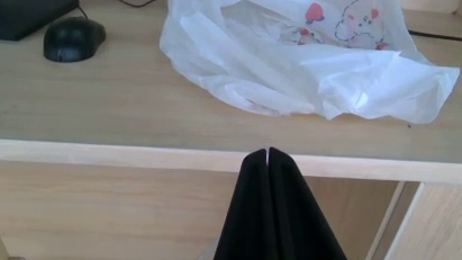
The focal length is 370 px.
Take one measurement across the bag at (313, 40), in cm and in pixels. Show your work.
True span ~ 24.5 cm
Endpoints: (163, 30), (415, 48)
Span in the image = sqrt((415 - 163)**2 + (48 - 30)**2) = 253 px
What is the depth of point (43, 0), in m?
0.491
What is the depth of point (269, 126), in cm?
29.3
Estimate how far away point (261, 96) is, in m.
0.296
